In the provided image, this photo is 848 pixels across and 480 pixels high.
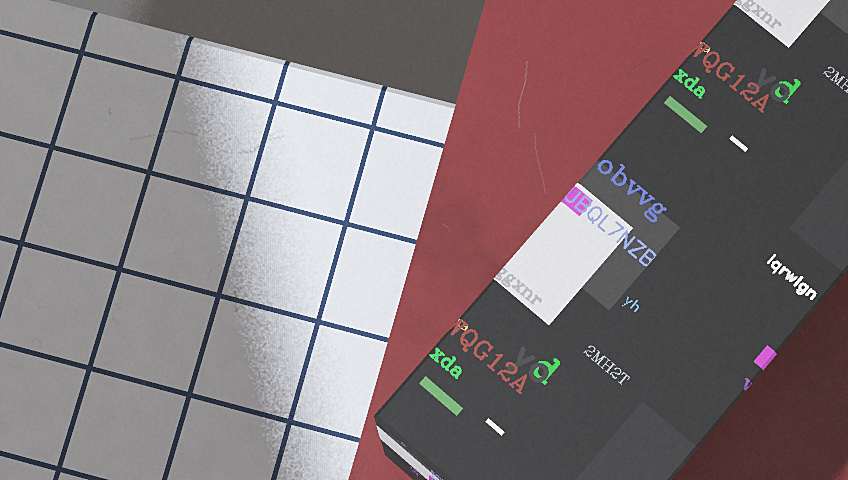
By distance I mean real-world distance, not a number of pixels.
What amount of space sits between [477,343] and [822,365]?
5.59 inches

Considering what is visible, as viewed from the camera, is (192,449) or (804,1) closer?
(804,1)

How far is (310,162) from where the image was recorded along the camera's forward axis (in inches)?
23.24

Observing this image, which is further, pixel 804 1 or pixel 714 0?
pixel 714 0

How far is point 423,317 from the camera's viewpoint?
57.9 centimetres

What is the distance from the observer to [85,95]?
0.59 meters

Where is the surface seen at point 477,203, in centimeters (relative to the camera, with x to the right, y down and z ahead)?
(1.6, -1.1, 58.6)

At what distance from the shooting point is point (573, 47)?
0.59 m

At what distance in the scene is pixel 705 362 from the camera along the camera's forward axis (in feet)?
1.56

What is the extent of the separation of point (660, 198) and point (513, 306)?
0.148ft

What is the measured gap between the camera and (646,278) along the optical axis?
48.1cm

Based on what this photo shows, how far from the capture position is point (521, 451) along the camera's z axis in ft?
1.55

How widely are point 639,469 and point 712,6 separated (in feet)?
0.59

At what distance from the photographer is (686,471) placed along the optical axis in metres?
0.57

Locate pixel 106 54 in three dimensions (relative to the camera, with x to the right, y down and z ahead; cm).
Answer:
(-9.6, -5.6, 59.8)

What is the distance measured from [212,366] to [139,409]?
0.080 feet

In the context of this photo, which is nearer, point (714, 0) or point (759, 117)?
point (759, 117)

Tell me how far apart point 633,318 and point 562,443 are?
0.115ft

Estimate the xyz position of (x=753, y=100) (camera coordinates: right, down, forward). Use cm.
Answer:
(8.2, -3.5, 49.0)

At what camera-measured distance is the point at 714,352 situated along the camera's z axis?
1.564 ft
